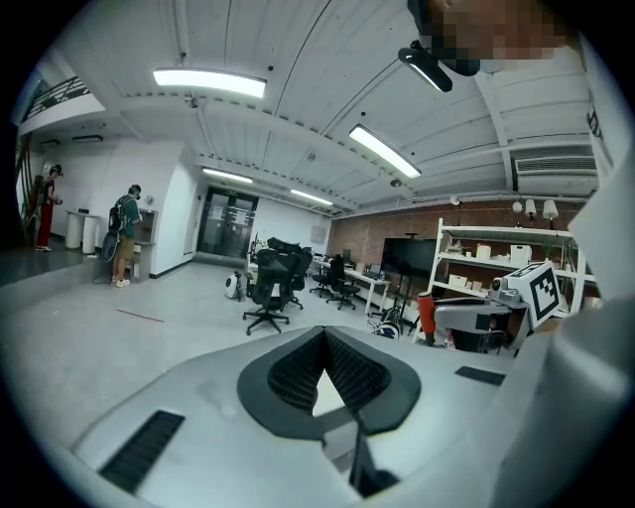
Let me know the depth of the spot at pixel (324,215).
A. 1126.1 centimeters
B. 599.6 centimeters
B. 599.6 centimeters
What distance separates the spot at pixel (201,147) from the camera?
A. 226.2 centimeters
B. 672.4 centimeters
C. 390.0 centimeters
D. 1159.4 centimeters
A. 226.2 centimeters
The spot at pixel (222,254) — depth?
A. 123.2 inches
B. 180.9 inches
B. 180.9 inches
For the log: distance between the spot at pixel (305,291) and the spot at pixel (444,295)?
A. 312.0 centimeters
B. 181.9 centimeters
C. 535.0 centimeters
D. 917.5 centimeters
A. 312.0 centimeters
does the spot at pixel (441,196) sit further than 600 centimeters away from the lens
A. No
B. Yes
A. No
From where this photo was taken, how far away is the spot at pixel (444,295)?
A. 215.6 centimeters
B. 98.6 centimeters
A. 215.6 centimeters
